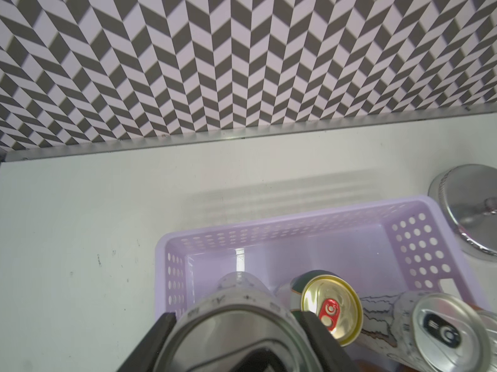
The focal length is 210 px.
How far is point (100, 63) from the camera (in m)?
0.275
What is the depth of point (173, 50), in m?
0.270
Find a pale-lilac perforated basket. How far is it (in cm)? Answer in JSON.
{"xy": [385, 243], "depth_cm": 31.2}
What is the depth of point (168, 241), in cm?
23.9
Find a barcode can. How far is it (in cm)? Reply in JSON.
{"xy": [422, 328], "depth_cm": 15.0}
